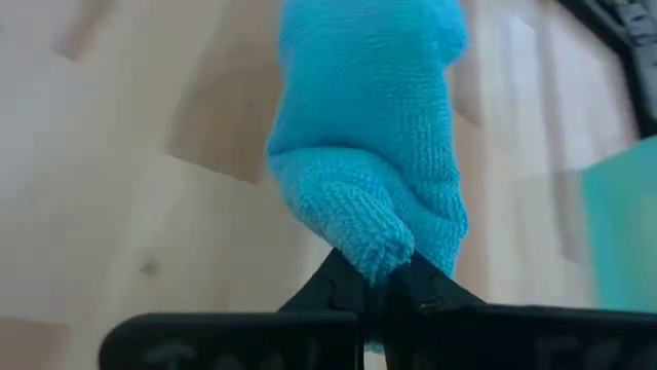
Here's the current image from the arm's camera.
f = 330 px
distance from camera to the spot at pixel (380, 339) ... 0.08 metres
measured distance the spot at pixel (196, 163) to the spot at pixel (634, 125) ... 0.61 metres
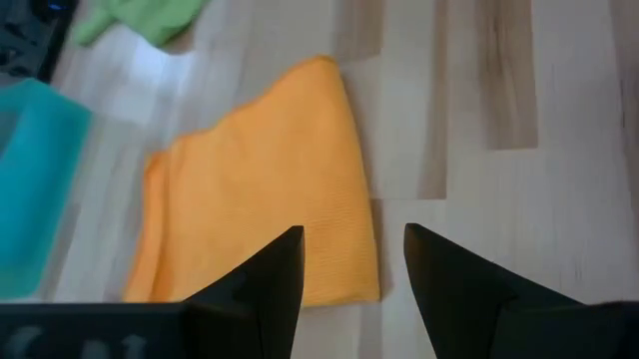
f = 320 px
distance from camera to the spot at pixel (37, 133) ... 0.39 metres
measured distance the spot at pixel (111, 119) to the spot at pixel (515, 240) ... 0.44 metres
